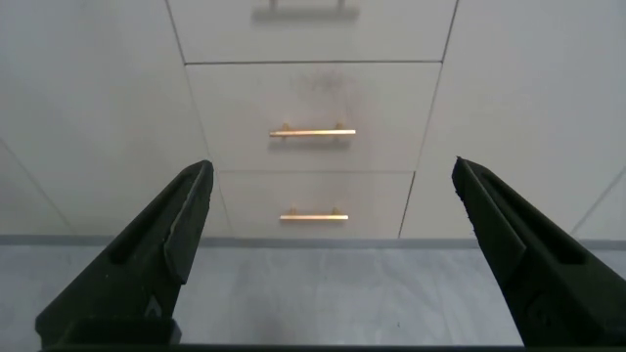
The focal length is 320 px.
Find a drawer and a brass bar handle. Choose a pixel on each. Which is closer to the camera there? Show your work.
Drawer: at (300, 29), depth ≈ 46.0 cm
Brass bar handle: at (335, 215), depth ≈ 74.5 cm
Depths: 46.0 < 74.5
Closer to the camera: drawer
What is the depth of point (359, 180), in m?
0.682
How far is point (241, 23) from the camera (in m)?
0.455
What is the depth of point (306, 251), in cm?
83.6
